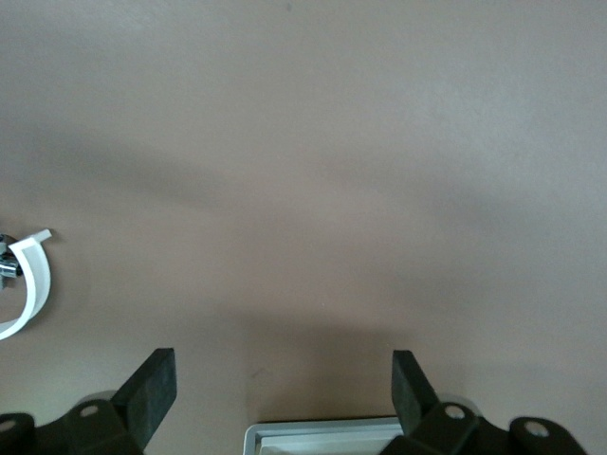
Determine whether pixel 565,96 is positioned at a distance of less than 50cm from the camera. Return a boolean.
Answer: true
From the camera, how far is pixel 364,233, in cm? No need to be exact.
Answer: Its depth is about 38cm.
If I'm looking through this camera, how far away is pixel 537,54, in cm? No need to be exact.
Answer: Pixel 537,54 sits about 32cm away.
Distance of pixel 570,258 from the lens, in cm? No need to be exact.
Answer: I'd say 40cm.
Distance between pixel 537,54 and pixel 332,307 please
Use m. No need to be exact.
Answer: About 0.31m apart.
